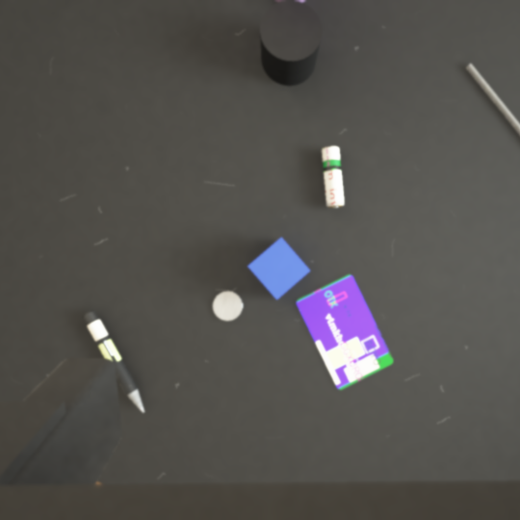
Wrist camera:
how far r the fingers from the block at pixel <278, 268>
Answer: Distance from the claw tips to the block at pixel <278, 268> is estimated at 23.9 centimeters.
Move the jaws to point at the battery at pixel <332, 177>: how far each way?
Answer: Relative to where the gripper currently aims, the battery at pixel <332, 177> lies 2.9 centimeters to the right and 3.1 centimeters up.
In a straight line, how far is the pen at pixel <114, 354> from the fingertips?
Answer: From the fingertips, the distance to the pen at pixel <114, 354> comes to 30.1 centimeters.
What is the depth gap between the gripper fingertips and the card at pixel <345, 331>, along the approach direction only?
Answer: Counting only the direction the gripper points, the card at pixel <345, 331> is ahead of the jaw tips by 25.5 centimeters.
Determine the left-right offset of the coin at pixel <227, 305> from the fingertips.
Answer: Measured left/right from the fingertips, the coin at pixel <227, 305> sits 6.0 centimeters to the left.
